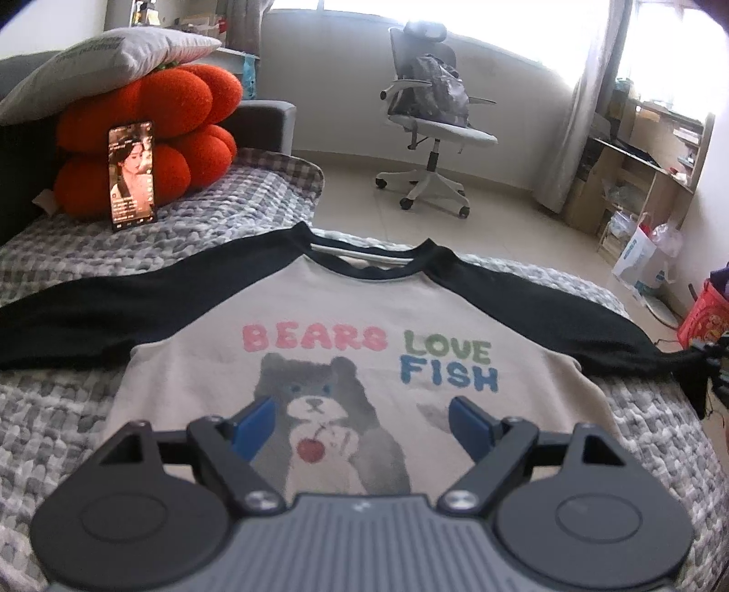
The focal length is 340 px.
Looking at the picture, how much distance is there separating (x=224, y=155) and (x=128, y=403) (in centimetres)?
50.2

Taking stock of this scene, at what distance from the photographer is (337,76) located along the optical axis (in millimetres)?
1744

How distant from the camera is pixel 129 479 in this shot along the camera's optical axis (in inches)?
2.24

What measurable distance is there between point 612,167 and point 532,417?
2.561 meters

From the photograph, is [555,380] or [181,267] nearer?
[555,380]

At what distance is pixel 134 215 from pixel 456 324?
0.461 meters

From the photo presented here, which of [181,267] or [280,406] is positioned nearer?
[280,406]

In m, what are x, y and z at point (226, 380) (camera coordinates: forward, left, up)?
(0.211, 0.089, -0.039)

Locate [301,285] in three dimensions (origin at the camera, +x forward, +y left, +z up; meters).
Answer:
(0.303, 0.054, 0.033)

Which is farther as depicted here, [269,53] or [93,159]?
[269,53]

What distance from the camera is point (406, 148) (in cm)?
207.7

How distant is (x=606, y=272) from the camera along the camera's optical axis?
1.590m

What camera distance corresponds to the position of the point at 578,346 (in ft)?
0.964

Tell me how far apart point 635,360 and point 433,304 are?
254 millimetres

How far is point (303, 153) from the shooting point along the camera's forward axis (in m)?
2.062

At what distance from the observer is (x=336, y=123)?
1.961m

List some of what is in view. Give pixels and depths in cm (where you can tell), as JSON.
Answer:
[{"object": "grey checked bed cover", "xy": [82, 410], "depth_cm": 18.8}, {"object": "orange pumpkin cushion", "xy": [173, 102], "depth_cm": 38.1}, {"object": "phone", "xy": [131, 176], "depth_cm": 37.9}, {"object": "grey pillow", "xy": [105, 59]}, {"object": "beige T-shirt", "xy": [328, 319], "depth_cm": 27.7}, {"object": "office chair", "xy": [433, 119], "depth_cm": 144.9}]

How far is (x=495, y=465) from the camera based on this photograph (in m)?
0.072
